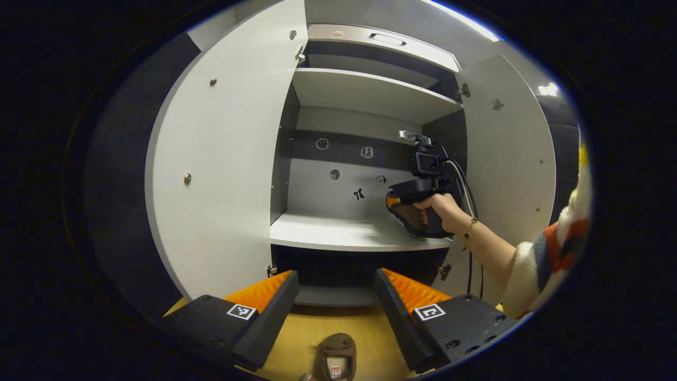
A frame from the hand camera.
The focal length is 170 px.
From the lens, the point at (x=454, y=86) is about 14 inches away.
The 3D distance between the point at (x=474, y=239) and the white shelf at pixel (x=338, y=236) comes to 12 inches.
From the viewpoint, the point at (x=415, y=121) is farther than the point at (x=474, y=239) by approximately 14 inches.
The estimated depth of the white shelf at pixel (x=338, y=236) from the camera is 15 inches.
